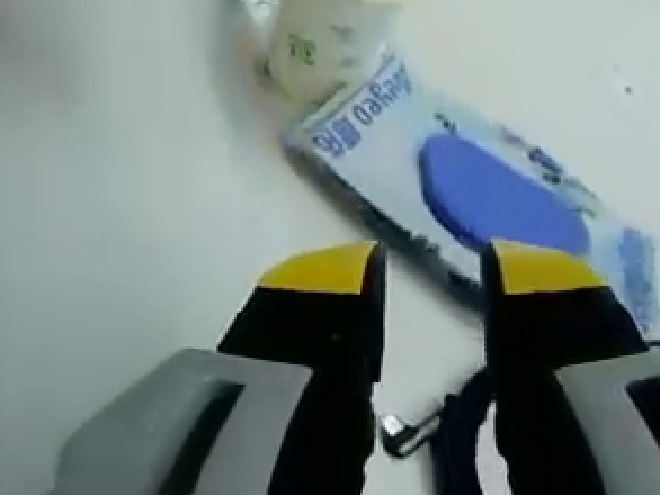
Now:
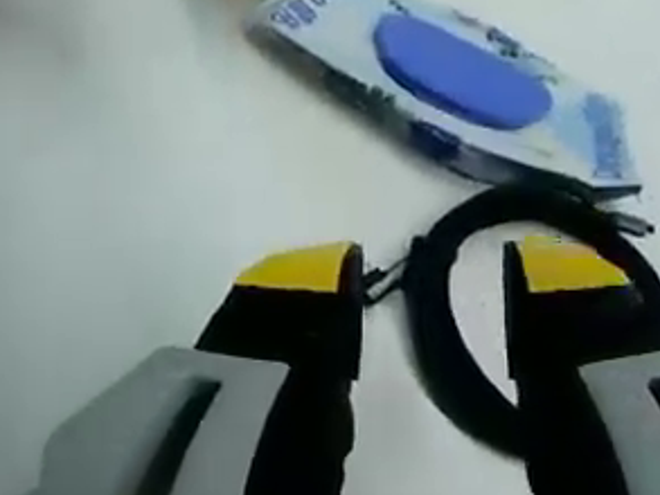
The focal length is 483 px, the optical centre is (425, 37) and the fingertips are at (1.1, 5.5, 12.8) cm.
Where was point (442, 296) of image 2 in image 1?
[469, 457]
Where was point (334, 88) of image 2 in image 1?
[375, 225]
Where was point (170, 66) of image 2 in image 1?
[195, 159]
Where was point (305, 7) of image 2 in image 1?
[350, 128]
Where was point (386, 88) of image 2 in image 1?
[429, 235]
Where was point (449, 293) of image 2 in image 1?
[475, 454]
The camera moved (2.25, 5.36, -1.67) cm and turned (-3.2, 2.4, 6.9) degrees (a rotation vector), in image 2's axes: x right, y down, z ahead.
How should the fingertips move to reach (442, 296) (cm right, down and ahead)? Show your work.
Same point in image 1: (469, 457)
Lens distortion: too large to triangulate
Estimated depth ≈ 15.0 cm
Right of the camera ≈ 0.6 cm
Down from the camera ≈ 9.0 cm
From the fingertips = (right, down, depth) − fingertips = (0.6, 9.0, 15.0) − (1.1, 5.5, 12.8) = (-0.5, 3.5, 2.2) cm
Would the fingertips close on that exact spot? no
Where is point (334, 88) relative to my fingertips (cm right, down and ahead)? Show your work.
Same point in image 1: (375, 225)
Lens distortion: too large to triangulate
Estimated depth ≈ 23.9 cm
Right of the camera = (x − centre x) × depth ÷ focal length = (334 − 425) × 23.9 ÷ 483 = -4.5 cm
Down from the camera = (y − centre y) × depth ÷ focal length = (88 − 37) × 23.9 ÷ 483 = 2.5 cm
From the fingertips = (right, down, depth) − fingertips = (-4.5, 2.5, 23.9) − (1.1, 5.5, 12.8) = (-5.6, -3.0, 11.1) cm
Would the fingertips close on that exact spot? no
